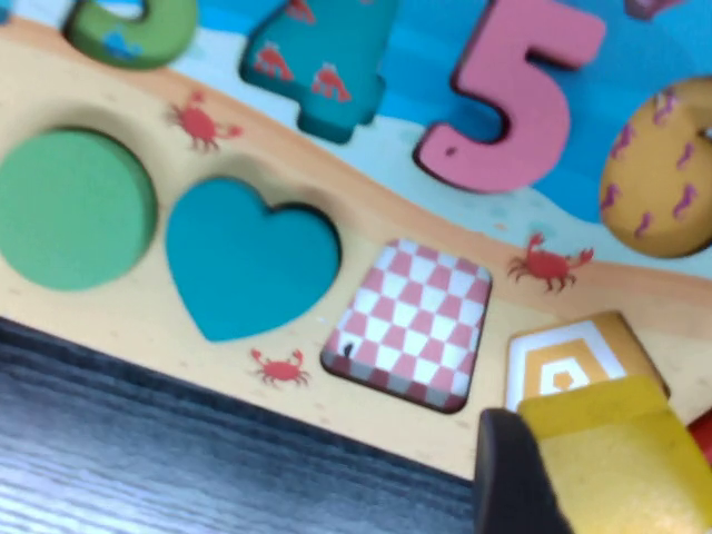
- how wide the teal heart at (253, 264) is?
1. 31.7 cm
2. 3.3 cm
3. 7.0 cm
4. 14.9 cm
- 2
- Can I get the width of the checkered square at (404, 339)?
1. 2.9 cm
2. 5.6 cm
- 1
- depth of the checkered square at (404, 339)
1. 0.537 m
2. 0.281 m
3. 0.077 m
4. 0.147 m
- 4
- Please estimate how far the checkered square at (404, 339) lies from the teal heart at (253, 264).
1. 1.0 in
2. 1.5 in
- 2
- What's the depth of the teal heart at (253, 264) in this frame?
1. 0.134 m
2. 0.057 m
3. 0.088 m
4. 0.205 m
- 1
